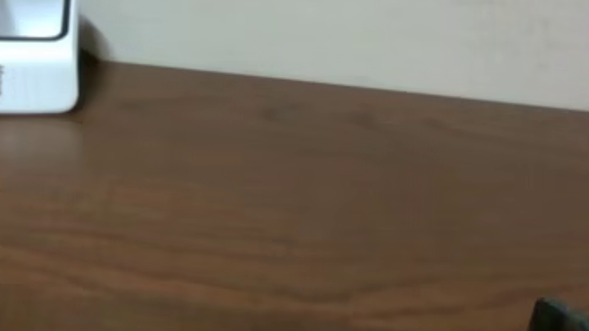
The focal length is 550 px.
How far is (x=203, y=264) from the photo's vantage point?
0.348 m

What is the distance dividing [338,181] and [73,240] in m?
0.211

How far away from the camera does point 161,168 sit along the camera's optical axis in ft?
1.422

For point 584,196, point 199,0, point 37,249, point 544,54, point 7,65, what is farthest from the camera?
point 544,54

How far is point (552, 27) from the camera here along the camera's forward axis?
1.954 feet

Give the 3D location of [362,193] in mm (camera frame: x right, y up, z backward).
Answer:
(52, -22, -443)

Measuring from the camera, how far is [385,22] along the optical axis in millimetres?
587

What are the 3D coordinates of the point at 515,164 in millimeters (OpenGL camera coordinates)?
(199, 1, -520)

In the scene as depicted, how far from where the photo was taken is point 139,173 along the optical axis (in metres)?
0.422

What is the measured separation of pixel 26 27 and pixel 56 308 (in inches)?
11.83

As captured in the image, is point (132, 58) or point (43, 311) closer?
point (43, 311)

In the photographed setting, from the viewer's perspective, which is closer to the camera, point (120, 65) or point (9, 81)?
point (9, 81)

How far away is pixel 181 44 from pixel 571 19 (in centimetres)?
41.1

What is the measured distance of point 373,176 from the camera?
0.468m

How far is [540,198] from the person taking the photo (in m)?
0.474

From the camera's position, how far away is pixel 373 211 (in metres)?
0.425

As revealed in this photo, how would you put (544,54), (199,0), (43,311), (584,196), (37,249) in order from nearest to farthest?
(43,311) < (37,249) < (584,196) < (199,0) < (544,54)

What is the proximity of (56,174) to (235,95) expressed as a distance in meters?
0.217

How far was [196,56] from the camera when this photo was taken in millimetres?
601

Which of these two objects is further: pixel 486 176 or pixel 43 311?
pixel 486 176

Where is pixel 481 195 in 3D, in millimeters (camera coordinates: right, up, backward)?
(152, -24, -466)

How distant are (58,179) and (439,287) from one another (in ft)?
0.925

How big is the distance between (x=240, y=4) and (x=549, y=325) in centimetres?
52.6
